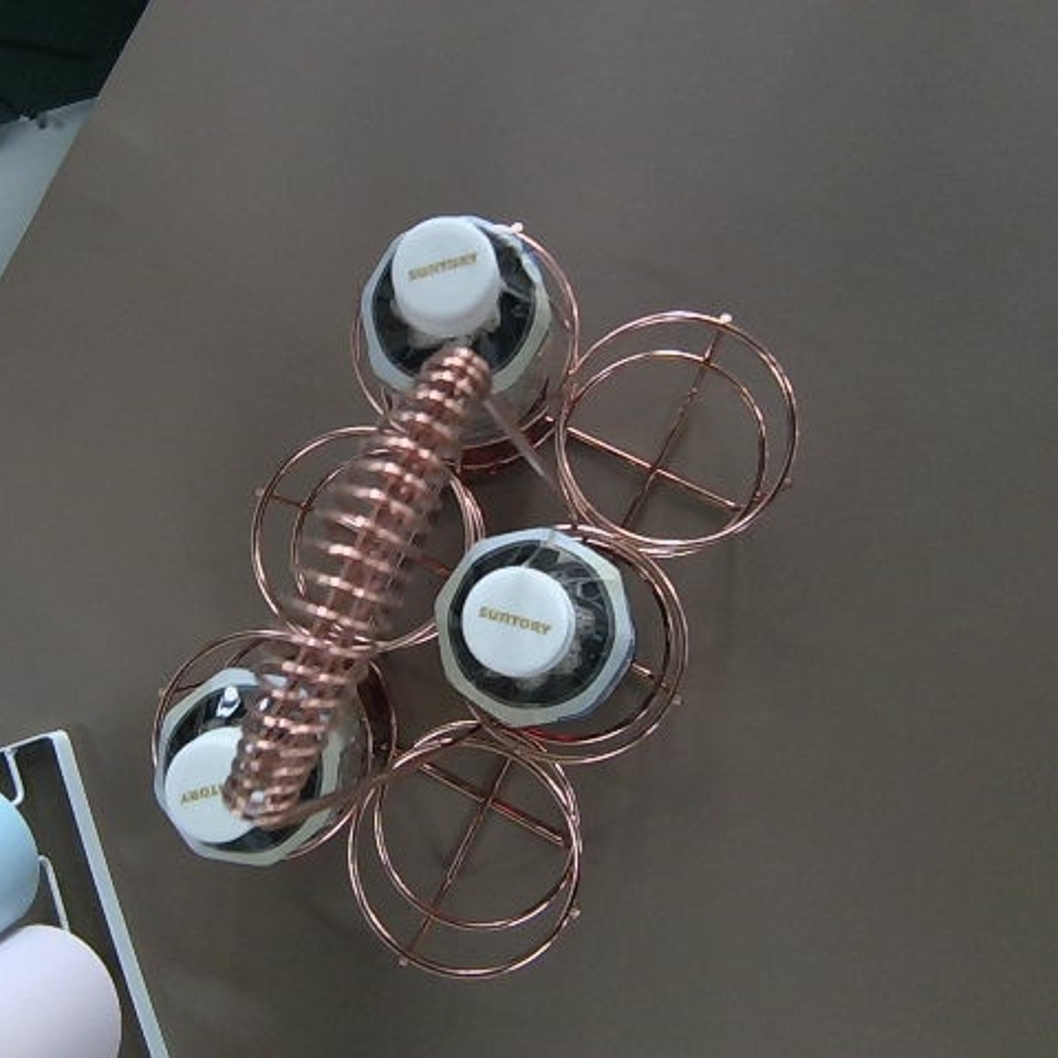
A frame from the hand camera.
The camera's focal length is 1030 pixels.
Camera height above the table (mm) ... 496
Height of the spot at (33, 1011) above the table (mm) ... 119
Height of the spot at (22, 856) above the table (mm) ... 88
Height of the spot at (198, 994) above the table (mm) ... 0
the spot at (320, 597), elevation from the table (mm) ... 320
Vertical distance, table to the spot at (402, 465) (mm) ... 320
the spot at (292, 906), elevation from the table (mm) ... 0
